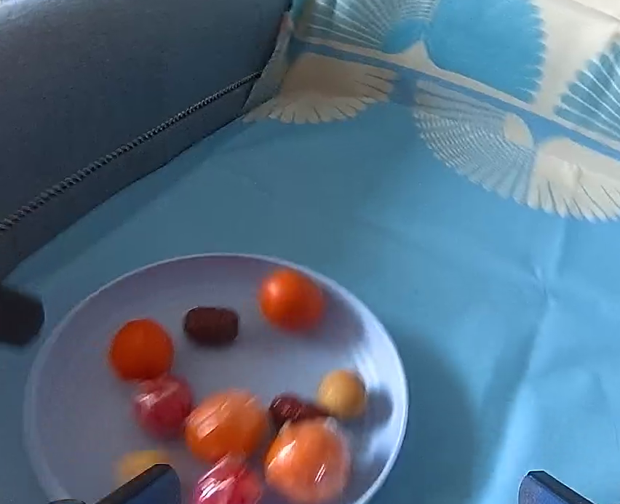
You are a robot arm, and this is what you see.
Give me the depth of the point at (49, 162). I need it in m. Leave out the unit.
0.359
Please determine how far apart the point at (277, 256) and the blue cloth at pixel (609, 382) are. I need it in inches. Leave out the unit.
9.3
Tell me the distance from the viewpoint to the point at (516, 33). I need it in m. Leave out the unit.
0.510
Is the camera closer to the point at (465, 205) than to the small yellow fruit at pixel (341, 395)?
nope
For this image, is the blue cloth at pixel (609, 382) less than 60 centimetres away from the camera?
yep
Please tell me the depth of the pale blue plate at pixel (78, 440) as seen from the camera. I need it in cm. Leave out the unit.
24.3
